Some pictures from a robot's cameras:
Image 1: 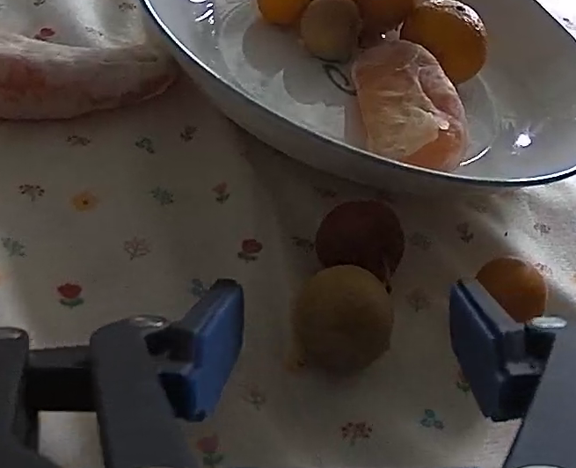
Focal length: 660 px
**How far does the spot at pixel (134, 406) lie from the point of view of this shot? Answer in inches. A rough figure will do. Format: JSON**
{"result_in": 3}

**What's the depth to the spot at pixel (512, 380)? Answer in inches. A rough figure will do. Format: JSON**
{"result_in": 4}

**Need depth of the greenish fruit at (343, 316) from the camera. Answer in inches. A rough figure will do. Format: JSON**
{"result_in": 6}

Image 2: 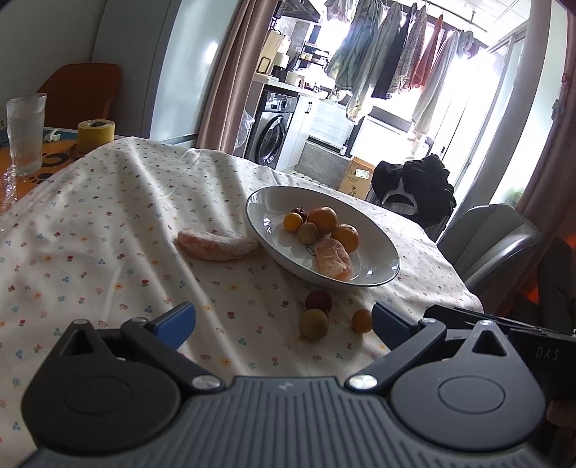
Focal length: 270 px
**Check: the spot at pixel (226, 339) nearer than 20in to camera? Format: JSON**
{"result": true}

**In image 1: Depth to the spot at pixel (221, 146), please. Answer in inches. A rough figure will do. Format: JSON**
{"result_in": 9}

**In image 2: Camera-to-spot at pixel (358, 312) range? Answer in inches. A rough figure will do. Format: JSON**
{"result_in": 10}

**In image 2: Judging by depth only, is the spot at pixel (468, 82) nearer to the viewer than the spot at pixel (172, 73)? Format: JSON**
{"result": false}

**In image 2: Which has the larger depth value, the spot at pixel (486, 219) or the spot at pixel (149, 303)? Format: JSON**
{"result": "spot at pixel (486, 219)"}

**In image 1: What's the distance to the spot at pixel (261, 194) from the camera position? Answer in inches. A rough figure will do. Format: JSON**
{"result_in": 8}

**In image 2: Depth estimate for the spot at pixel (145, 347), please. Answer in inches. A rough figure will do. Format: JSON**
{"result_in": 3}

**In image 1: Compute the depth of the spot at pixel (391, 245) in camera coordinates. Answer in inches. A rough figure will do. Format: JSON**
{"result_in": 7}

